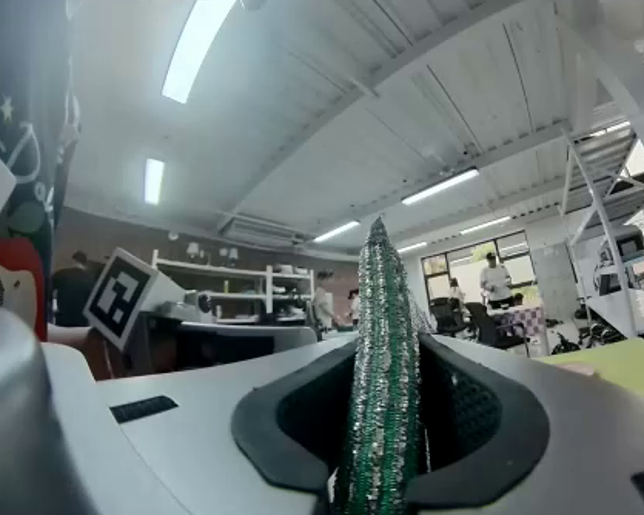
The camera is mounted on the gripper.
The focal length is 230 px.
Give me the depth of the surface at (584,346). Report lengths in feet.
6.0

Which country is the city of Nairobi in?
Kenya

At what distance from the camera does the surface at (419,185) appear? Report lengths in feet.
11.1

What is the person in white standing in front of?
A window

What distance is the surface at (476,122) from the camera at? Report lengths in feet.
6.6

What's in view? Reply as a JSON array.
["green and silver sparkly object", "black gripper", "black and white marker", "ceiling lights", "shelves", "office chairs", "windows", "people"]

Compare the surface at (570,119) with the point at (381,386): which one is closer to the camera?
point at (381,386)

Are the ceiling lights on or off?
The ceiling lights are on.

